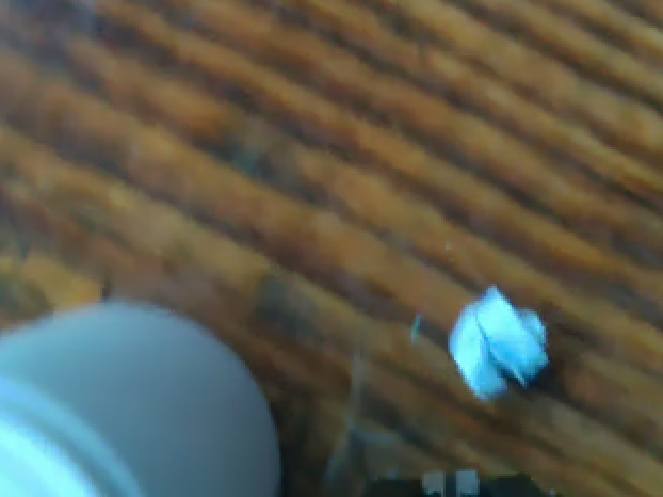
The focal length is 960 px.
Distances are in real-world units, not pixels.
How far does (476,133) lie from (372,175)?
0.144 feet

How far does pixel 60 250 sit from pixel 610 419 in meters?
0.226

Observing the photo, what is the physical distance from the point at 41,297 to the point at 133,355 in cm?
8.0

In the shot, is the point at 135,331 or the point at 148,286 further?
the point at 148,286

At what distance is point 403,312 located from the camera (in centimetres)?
37.7

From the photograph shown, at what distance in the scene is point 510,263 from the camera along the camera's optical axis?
0.367 m

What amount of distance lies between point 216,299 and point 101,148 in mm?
74

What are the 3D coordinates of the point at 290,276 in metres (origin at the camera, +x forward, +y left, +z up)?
(0.383, 0.016, -0.011)

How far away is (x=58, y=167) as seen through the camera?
1.300 feet

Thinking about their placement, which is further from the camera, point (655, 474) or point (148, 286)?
point (148, 286)

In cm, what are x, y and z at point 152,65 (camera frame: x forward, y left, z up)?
(38.6, 6.8, 7.1)

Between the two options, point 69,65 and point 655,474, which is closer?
point 655,474

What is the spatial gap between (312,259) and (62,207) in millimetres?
100

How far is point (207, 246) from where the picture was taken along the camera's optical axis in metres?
0.388

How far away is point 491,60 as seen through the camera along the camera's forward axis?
0.362m

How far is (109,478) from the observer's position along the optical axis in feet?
0.877

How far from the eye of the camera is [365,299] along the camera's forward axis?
0.379 m

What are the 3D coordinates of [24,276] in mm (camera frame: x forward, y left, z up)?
(403, 119, -11)

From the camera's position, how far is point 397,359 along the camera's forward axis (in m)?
0.379

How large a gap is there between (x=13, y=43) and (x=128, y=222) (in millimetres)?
82

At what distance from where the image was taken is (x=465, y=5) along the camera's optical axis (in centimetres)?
36.2
